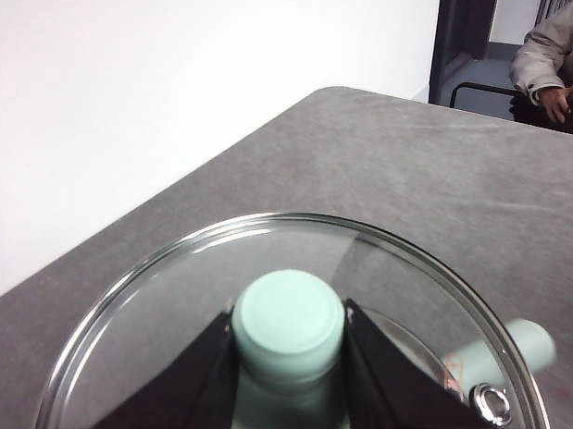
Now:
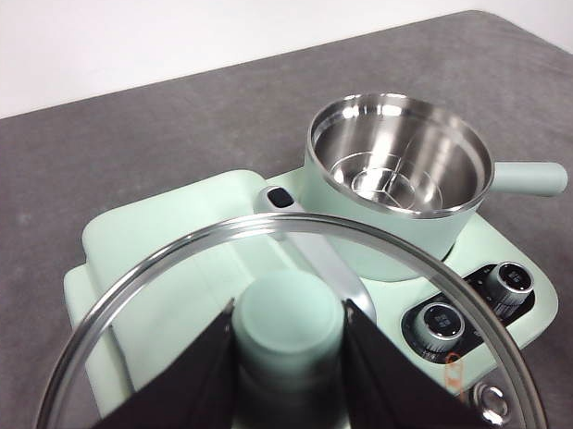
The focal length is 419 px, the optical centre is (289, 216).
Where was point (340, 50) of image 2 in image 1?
[195, 185]
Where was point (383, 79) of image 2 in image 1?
[257, 207]
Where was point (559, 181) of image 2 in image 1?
[545, 350]
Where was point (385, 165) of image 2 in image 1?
hidden
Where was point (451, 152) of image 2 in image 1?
hidden
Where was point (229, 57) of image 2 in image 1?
[50, 252]
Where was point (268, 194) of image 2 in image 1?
out of view
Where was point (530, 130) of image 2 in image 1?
[438, 214]
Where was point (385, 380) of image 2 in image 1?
on the gripper
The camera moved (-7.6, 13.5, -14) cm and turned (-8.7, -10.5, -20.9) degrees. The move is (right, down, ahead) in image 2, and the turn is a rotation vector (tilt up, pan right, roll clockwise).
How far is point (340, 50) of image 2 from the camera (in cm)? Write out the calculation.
Same point in image 1: (195, 185)
Lens distortion: small
Corrected for the turn = (195, 185) rotated by (8.7, 10.5, 20.9) degrees = (299, 104)
Parallax in y = 104 - 50 = 54 px
Pixels from centre = 104 - 216 = -112 px
Depth = (focal length × move down - pixels from centre × move ahead) / parallax = (419 × 13.5 - (-112) × (-14)) / 54 = (5656.5 - 1568) / 54 = 4088.5 / 54 = 75.7 cm
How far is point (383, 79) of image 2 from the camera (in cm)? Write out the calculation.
Same point in image 1: (257, 207)
Lens distortion: small
Corrected for the turn = (257, 207) rotated by (8.7, 10.5, 20.9) degrees = (350, 147)
Parallax in y = 147 - 79 = 68 px
Pixels from centre = 147 - 216 = -69 px
Depth = (focal length × move down - pixels from centre × move ahead) / parallax = (419 × 13.5 - (-69) × (-14)) / 68 = (5656.5 - 966) / 68 = 4690.5 / 68 = 69.0 cm
